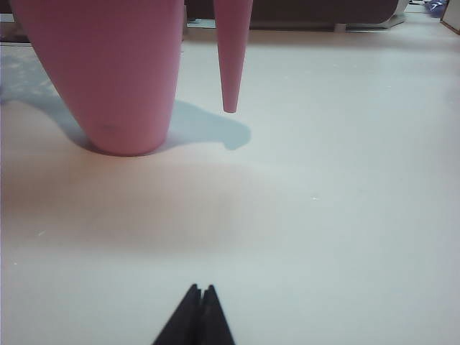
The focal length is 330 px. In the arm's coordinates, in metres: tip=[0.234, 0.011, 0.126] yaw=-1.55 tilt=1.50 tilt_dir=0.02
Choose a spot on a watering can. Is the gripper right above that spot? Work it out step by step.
Watering can: at (116, 72)
Going straight down, the gripper lands: below the image
Gap right in the image ~ -0.086 m
Gap up in the image ~ 0.192 m
Image right, in the arm's axes = (cos(yaw), sin(yaw)) = (cos(-1.55), sin(-1.55)) = (0.021, -1.000)
Image up, in the arm's axes = (-sin(yaw), cos(yaw)) = (1.000, 0.021)
Move = gap right * image right + gap up * image up = -0.086 * (0.021, -1.000) + 0.192 * (1.000, 0.021) = (0.190, 0.090) m
Target = tip + move = (0.234, 0.011) + (0.190, 0.090) = (0.424, 0.101) m
Length of the move = sqrt(0.190**2 + 0.090**2) = 0.210 m
Lined up (within 0.02 m)? 0.210 >= 0.02, so no
